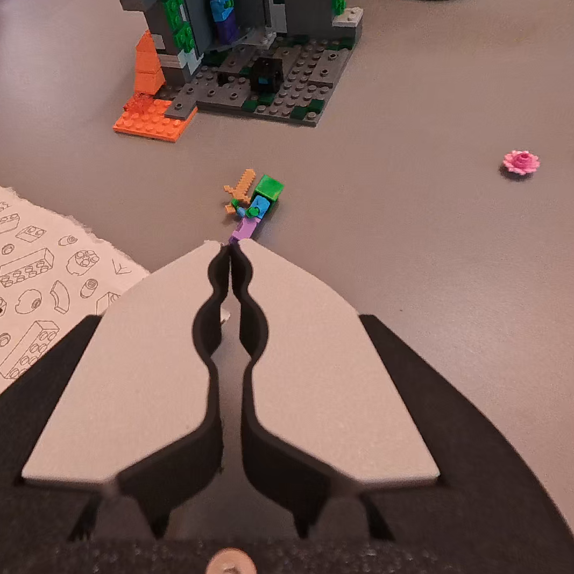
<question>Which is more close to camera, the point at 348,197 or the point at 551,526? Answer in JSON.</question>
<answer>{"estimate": "point at 551,526"}</answer>
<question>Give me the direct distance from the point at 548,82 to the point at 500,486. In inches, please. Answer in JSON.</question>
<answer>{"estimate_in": 10.4}</answer>
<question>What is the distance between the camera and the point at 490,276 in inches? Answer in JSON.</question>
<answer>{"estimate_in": 7.9}</answer>
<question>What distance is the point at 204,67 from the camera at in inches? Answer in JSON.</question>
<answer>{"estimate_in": 11.4}</answer>
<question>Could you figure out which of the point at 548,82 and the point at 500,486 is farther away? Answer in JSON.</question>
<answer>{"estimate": "point at 548,82"}</answer>
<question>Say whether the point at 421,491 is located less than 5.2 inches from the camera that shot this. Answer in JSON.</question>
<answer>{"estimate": true}</answer>
